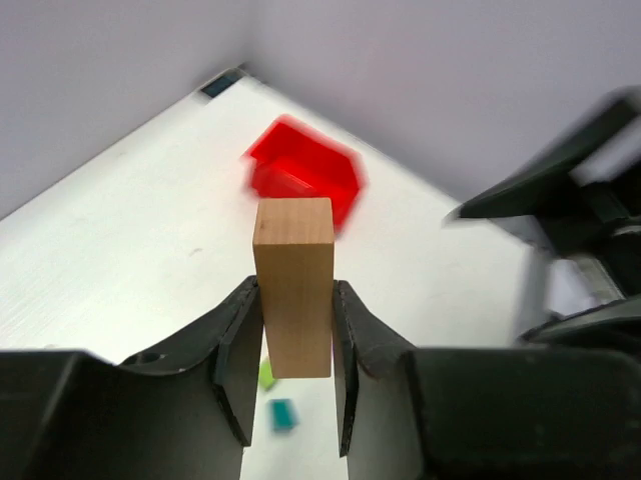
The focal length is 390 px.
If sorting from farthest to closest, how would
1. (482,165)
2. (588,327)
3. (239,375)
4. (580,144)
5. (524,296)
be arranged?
(482,165) > (524,296) > (580,144) > (588,327) > (239,375)

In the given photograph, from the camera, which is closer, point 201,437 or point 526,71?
point 201,437

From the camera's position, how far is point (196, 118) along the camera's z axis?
0.69 m

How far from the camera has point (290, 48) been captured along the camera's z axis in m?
0.78

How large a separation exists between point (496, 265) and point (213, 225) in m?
0.49

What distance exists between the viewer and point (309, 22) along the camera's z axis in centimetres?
72.6

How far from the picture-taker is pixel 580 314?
206 millimetres

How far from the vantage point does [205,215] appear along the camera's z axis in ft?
1.93

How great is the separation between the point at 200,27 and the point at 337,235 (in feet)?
1.38

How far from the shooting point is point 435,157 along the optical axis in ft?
2.61

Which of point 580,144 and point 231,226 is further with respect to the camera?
point 231,226

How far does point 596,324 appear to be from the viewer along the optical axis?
20.2 cm

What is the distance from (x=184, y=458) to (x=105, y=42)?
576 millimetres

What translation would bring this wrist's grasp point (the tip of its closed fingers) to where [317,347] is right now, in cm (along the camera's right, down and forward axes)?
(0.7, 2.4, 0.3)

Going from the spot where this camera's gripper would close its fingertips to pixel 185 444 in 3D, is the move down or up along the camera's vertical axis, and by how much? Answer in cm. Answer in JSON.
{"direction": "down", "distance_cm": 1.6}

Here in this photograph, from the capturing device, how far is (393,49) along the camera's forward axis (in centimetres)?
69.1

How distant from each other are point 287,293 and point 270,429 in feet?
1.26

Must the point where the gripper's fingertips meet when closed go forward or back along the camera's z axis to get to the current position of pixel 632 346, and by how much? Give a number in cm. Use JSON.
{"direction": "forward", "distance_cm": 7.3}

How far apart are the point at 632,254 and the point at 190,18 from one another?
657 mm

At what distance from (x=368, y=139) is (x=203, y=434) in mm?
824

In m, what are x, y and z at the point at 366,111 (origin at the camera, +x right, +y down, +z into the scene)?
(0.108, -0.269, 0.798)

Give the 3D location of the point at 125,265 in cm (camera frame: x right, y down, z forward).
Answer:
(-24.5, 2.9, 51.3)

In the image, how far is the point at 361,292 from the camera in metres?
0.59

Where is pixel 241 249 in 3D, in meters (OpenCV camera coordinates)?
(-0.104, 0.008, 0.576)

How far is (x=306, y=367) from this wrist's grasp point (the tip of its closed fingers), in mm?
37

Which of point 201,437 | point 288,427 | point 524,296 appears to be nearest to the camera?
point 201,437

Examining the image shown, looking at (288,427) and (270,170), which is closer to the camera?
(288,427)
